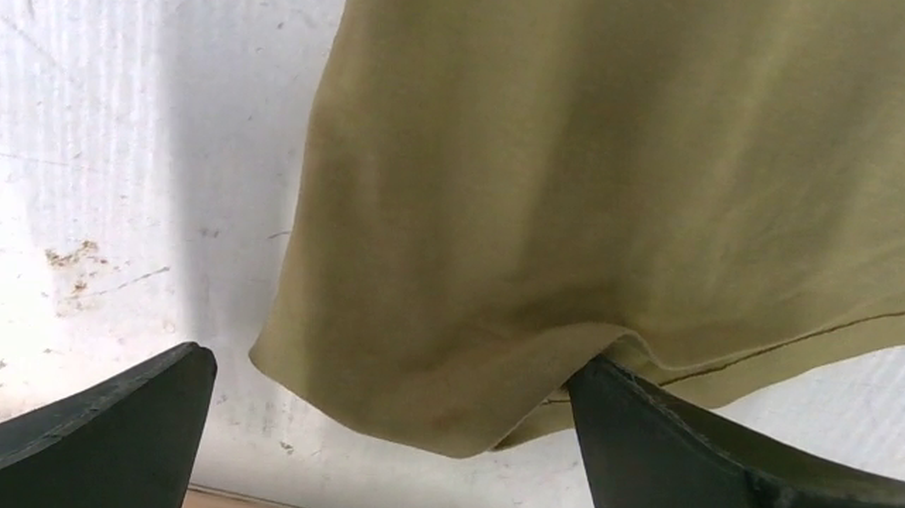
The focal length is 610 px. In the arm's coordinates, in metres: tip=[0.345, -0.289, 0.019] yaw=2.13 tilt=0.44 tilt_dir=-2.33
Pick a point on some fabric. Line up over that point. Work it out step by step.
Fabric: pixel (660, 150)
Where the gripper would land: (388, 360)
Gap right in the image: about 0.056 m
Gap up in the image: about 0.052 m
Image right, in the arm's axes = (cos(yaw), sin(yaw)) = (cos(2.13), sin(2.13)) = (-0.531, 0.848)
Image up, in the arm's axes = (-sin(yaw), cos(yaw)) = (-0.848, -0.531)
Move = gap right * image right + gap up * image up = 0.056 * (-0.531, 0.848) + 0.052 * (-0.848, -0.531) = (-0.074, 0.020) m
Target = tip + move = (0.345, -0.289) + (-0.074, 0.020) = (0.271, -0.269) m
Distance to move = sqrt((-0.074)^2 + 0.020^2) = 0.077 m
Lined up to begin with (within 0.02 m)? 0.077 >= 0.02, so no
